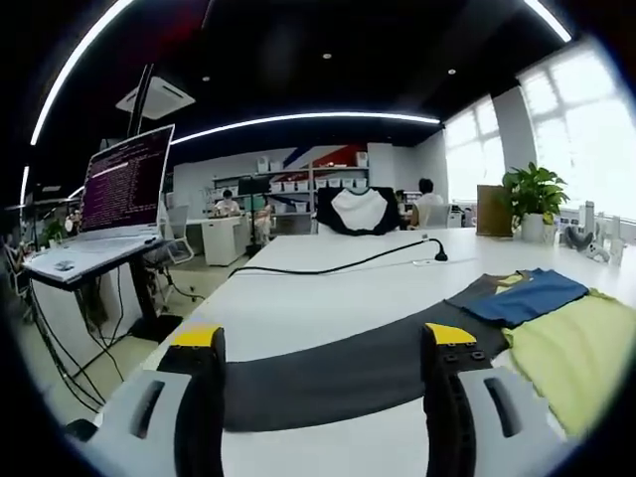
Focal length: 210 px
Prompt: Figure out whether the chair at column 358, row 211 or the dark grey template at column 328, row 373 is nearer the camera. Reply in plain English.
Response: From the camera's viewpoint, the closer of the dark grey template at column 328, row 373 and the chair at column 358, row 211 is the dark grey template.

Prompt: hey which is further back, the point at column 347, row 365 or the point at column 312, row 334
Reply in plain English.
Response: Between the point at column 347, row 365 and the point at column 312, row 334, the one lying at greater depth is the point at column 312, row 334.

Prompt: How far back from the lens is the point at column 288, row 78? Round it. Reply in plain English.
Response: The point at column 288, row 78 appears at a camera distance of 90 inches.

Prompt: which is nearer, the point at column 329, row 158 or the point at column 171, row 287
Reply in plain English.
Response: Of the point at column 171, row 287 and the point at column 329, row 158, the one nearer the lens is the point at column 171, row 287.

